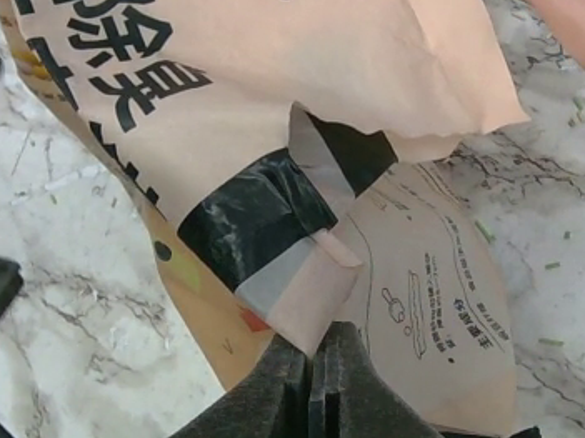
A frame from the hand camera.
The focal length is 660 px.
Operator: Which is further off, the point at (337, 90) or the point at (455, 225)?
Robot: point at (455, 225)
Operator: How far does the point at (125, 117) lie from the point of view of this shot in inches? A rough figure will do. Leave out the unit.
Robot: 6
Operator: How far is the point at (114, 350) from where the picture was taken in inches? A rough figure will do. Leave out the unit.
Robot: 14
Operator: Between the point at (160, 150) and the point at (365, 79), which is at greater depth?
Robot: point at (365, 79)
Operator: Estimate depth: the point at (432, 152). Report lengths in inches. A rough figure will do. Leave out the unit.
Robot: 7
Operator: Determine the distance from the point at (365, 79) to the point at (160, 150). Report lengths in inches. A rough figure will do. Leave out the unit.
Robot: 2
